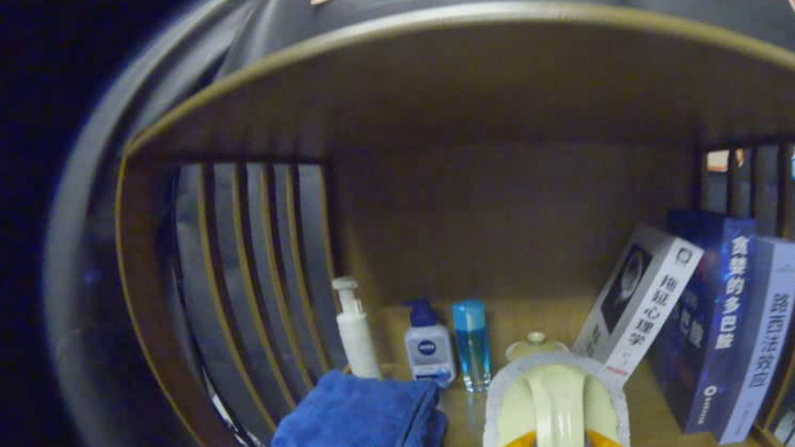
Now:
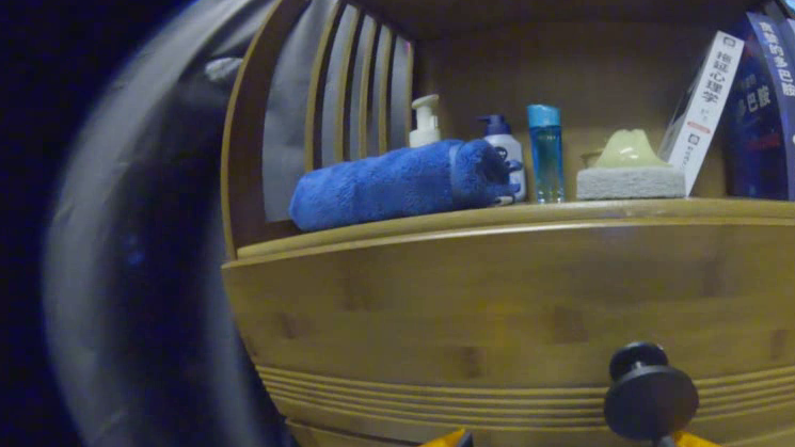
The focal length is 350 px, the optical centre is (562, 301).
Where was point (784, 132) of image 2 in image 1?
[700, 383]
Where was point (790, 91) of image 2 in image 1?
[724, 342]
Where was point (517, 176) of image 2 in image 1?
[446, 366]
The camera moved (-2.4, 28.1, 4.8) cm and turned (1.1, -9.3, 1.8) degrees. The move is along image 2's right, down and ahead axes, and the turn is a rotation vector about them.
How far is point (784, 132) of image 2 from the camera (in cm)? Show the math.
Same point in image 1: (700, 383)
Lens distortion: too large to triangulate
Estimated depth ≈ 24.8 cm
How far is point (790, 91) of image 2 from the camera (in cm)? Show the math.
Same point in image 1: (724, 342)
Lens distortion: too large to triangulate
Estimated depth ≈ 22.5 cm
